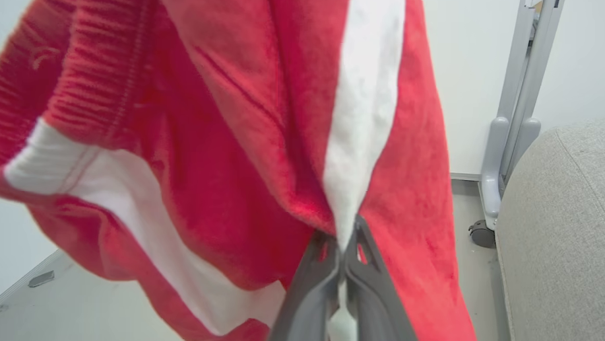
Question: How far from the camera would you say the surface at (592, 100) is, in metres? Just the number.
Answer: 0.653

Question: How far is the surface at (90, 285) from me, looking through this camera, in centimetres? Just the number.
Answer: 77.5

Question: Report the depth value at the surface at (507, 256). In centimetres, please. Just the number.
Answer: 48.1

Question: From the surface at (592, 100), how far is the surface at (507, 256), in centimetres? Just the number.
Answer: 45.4

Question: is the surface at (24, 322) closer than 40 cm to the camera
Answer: Nope.

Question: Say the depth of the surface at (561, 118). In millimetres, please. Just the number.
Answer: 690

